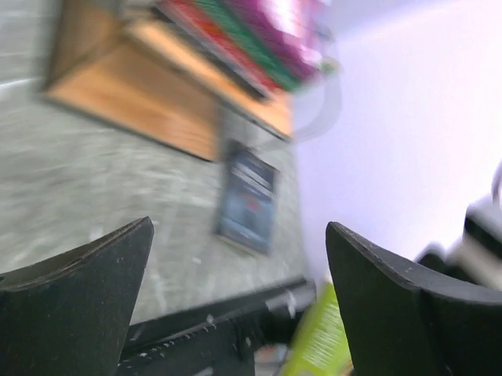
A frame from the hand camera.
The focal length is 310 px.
Q: Moving forward 43cm along where it's aimed, does the hand stay short of the green book at pixel (239, 33)? Return a boolean.
A: False
Q: What's the distance from the claw tips to the purple book at pixel (255, 12) in centimetres? Digits only.
A: 21.7
